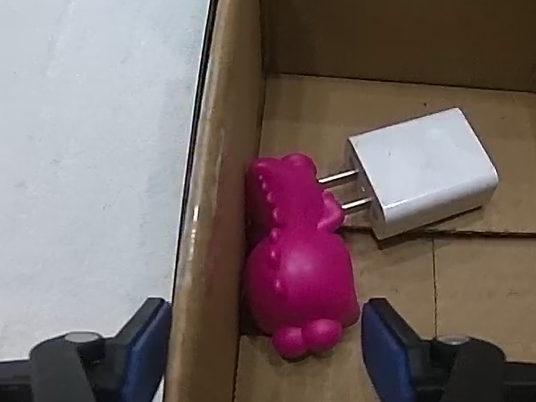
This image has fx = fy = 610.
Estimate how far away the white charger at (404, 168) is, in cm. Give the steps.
True size ≈ 3.7 cm
Opposite edges: (390, 125), (424, 226)
Size in the image = sqrt((424 - 390)^2 + (226 - 125)^2) = 107 px
Depth = focal length * true size / size in the image = 610 * 3.7 / 107 = 21.1 cm
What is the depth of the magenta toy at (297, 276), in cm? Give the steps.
True size ≈ 6.0 cm
Opposite edges: (278, 159), (310, 352)
Size in the image = sqrt((310 - 278)^2 + (352 - 159)^2) = 196 px
Depth = focal length * true size / size in the image = 610 * 6.0 / 196 = 18.7 cm
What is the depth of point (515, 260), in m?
0.210
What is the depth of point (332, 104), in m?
0.238
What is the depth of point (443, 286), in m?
0.206
